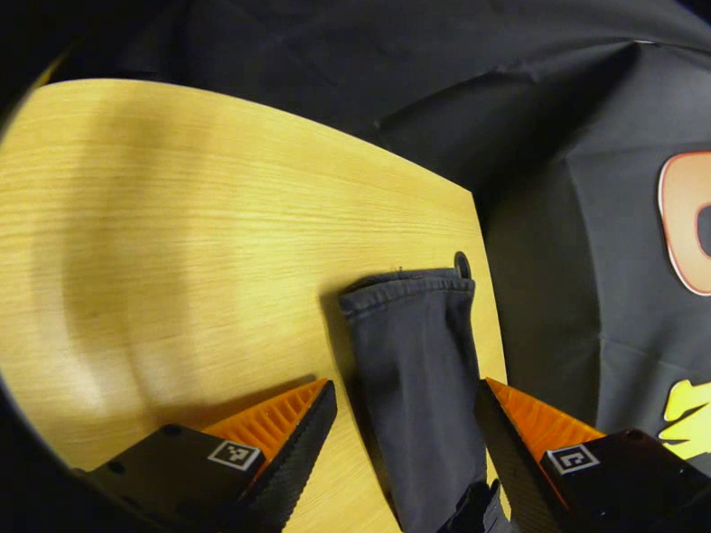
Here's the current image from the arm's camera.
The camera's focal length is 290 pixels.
Tell me the distance from the viewpoint to the black cloth wall at 562,285. Use centimetres. 38.9 cm
Based on this photo, what's the distance between the black cloth wall at 562,285 and the spot at 490,210 (centimetres)? 20.3 cm
I want to know how far the spot at 532,187 is from the camera. Use centimetres. 40.8 cm
Give me the depth of the spot at 528,273. Use centimetres. 43.4 cm
Checking: how far is the spot at 537,145 from my camera right now (centimetres)? 38.7 cm
